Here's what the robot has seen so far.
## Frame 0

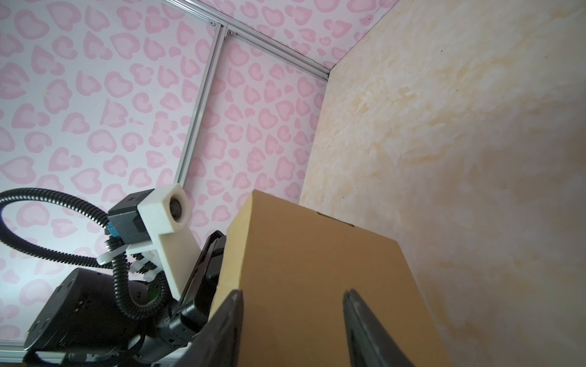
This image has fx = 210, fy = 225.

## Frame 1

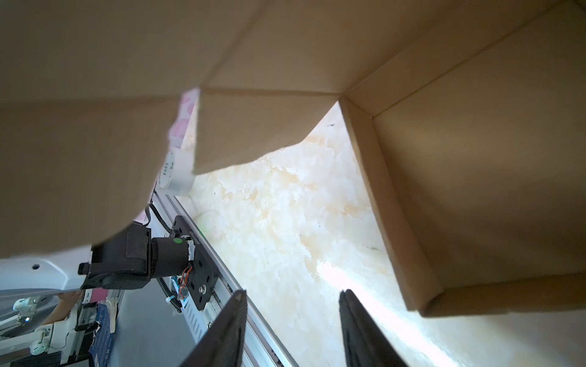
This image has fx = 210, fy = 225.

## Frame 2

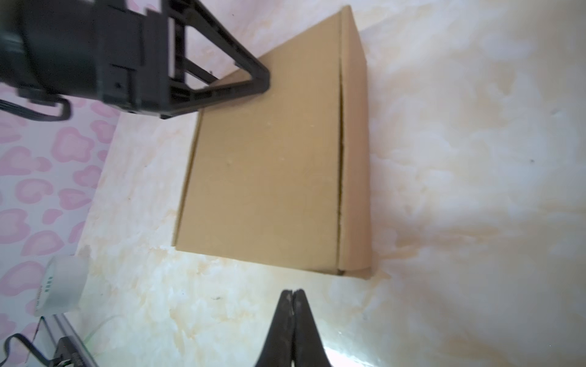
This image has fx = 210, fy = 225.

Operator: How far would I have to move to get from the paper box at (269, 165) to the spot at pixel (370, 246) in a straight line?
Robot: 3.2 inches.
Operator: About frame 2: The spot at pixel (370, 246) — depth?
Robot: 5.2 inches.
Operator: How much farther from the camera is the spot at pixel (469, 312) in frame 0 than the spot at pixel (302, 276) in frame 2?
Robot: 1.8 inches.
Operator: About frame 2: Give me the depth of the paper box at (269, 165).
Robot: 5.4 inches.
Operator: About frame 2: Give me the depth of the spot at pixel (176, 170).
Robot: 12.1 inches.
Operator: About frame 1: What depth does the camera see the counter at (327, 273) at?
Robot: 8.2 inches.
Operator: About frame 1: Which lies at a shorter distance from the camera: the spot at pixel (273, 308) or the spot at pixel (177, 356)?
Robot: The spot at pixel (273, 308).
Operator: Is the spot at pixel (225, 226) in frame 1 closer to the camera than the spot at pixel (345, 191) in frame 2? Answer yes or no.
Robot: No.
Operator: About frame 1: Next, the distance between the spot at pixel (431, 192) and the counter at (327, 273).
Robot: 4.6 inches.
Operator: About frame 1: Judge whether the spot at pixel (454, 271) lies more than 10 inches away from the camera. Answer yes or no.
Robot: No.
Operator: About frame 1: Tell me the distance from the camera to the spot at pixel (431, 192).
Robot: 6.4 inches.
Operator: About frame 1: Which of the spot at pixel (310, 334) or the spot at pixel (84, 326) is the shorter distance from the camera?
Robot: The spot at pixel (310, 334).
